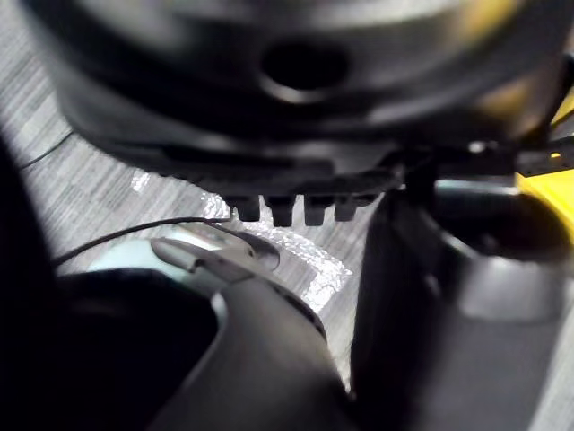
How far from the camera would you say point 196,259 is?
0.106 metres

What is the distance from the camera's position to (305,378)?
2.74 inches

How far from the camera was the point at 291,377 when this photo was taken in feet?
0.219

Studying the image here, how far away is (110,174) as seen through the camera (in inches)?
23.57

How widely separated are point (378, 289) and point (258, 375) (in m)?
0.034

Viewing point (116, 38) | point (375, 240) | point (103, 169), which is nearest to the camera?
point (116, 38)

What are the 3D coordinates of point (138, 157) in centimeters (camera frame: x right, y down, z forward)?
(-3.6, -1.6, 6.1)

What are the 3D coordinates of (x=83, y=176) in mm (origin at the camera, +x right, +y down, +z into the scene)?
(-478, -119, 594)

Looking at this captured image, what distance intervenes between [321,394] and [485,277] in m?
0.050

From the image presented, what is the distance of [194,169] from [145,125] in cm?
1.3

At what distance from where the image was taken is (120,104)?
49 millimetres

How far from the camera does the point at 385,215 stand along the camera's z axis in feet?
0.198

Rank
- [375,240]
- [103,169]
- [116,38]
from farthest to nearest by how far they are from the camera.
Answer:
1. [103,169]
2. [375,240]
3. [116,38]

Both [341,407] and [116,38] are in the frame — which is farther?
[341,407]

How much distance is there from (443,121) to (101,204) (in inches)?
28.63

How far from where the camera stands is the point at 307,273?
63.3 centimetres

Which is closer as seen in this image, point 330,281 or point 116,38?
point 116,38

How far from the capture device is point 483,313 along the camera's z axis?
43 millimetres

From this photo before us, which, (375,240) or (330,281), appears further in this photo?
(330,281)

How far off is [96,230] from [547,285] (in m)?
0.751

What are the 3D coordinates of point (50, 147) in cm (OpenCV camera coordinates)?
(-54.7, -18.1, 58.4)

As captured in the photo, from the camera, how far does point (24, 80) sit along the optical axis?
57.1 cm
